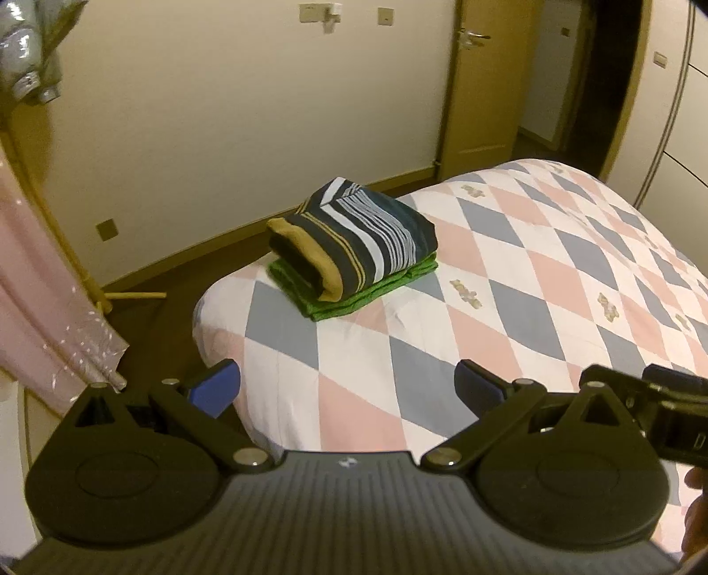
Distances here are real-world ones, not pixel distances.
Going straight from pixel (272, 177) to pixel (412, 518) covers 161 centimeters.
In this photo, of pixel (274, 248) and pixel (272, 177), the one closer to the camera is pixel (274, 248).
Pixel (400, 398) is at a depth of 47 centimeters.
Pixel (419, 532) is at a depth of 4 centimeters.
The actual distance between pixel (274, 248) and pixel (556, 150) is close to 357 centimeters.
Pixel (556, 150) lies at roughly 289 centimeters from the camera.
